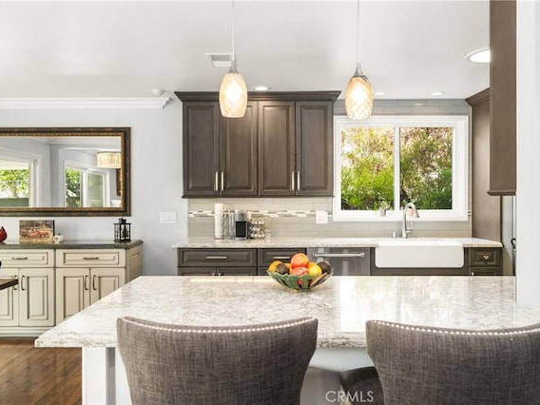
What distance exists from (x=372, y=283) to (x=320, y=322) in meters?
0.77

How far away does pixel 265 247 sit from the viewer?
4.08 meters

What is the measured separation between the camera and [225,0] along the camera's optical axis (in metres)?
2.41

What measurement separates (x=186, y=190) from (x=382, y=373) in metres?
3.48

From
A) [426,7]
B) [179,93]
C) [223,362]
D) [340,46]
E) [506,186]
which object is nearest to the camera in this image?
[223,362]

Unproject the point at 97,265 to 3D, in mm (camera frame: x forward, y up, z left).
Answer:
(4316, -576, 1573)

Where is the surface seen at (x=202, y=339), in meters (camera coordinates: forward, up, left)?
(1.09, -0.32, 0.16)

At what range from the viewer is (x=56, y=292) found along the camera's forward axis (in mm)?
4328

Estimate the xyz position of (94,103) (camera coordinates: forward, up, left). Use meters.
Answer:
(4.74, 0.99, 1.75)

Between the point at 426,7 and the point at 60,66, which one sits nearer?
the point at 426,7

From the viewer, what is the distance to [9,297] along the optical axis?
4.35 meters

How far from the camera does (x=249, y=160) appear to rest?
4424 mm

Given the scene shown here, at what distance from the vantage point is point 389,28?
2.80 metres

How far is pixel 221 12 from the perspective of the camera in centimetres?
256

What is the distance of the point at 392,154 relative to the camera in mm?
4888

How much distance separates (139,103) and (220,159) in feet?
3.56

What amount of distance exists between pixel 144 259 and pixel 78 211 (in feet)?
2.72

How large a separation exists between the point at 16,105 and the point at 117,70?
5.68ft

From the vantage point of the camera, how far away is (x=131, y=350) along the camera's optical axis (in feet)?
3.81

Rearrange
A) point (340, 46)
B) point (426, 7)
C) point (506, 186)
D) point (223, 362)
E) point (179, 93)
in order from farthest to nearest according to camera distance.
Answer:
point (179, 93) → point (340, 46) → point (426, 7) → point (506, 186) → point (223, 362)

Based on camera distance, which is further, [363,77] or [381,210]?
[381,210]

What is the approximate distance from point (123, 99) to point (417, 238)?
3215 millimetres

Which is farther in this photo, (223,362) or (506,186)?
(506,186)
